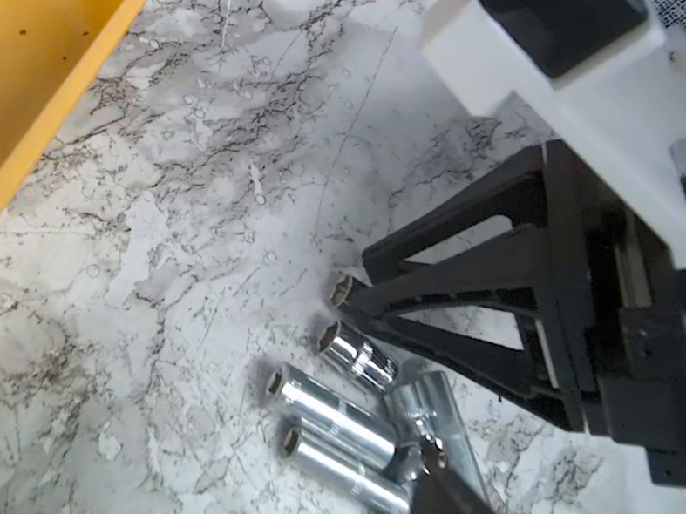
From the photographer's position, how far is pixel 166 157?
0.224 m

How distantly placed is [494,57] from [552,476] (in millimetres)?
191

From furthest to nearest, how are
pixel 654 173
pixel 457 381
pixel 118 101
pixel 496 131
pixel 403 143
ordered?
pixel 496 131, pixel 403 143, pixel 457 381, pixel 118 101, pixel 654 173

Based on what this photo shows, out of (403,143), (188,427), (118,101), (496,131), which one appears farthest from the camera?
(496,131)

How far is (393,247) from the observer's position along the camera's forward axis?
232 mm

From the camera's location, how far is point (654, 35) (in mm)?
148

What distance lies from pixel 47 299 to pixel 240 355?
71mm

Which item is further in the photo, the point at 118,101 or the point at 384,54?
the point at 384,54

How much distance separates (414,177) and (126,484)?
0.650 feet

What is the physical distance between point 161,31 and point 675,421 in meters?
0.217

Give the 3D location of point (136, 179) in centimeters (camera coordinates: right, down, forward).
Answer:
(-7.8, -2.7, 21.2)

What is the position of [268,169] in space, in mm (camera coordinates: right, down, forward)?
(-33, -36, 255)

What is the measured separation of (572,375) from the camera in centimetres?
20.2

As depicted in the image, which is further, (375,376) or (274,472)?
(375,376)

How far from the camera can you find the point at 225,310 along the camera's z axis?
8.54 inches

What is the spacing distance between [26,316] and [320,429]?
0.105 meters

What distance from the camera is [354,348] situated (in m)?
0.232

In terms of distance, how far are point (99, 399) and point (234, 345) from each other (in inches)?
2.09

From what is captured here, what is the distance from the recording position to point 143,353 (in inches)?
7.52

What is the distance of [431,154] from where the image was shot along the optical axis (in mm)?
329

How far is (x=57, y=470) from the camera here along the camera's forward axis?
163mm

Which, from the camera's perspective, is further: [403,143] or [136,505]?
[403,143]

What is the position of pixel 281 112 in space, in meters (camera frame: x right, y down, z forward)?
(-0.029, -0.063, 0.273)
